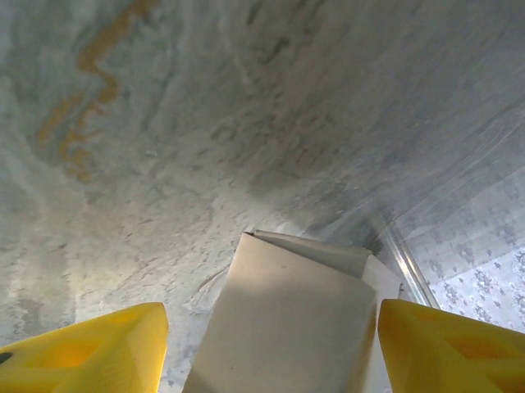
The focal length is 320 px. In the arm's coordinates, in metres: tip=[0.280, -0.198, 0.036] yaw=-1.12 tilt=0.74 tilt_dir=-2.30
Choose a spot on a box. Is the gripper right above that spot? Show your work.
Box: at (295, 311)
Where the gripper would land: (246, 244)
Offset right in the picture ≈ 0.006 m
Offset up in the picture ≈ 0.013 m, after correcting for the viewing angle (in raw pixels, the point is below the landing spot)
Picture right, in the arm's axes = (cos(yaw), sin(yaw)) = (cos(-1.12), sin(-1.12)) = (0.436, -0.900)
Picture up, in the arm's axes = (-sin(yaw), cos(yaw)) = (0.900, 0.436)
Move = offset right · picture right + offset up · picture up = 0.006 · (0.436, -0.900) + 0.013 · (0.900, 0.436) = (0.014, 0.000) m
Goal = tip + move = (0.280, -0.198) + (0.014, 0.000) = (0.294, -0.198) m
Length of the move = √(0.014² + 0.000²) = 0.014 m
Lined up (within 0.02 m)? 0.014 < 0.02, so yes
